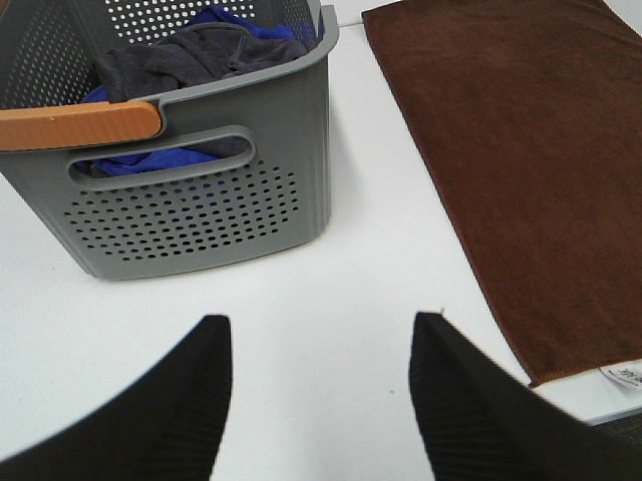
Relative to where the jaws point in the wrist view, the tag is 6 inches down.
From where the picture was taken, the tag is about 14 inches away.
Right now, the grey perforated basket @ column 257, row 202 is 11 inches from the gripper tips.
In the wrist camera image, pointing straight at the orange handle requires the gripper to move up.
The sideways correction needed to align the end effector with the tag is 9 inches right.
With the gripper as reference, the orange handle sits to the left.
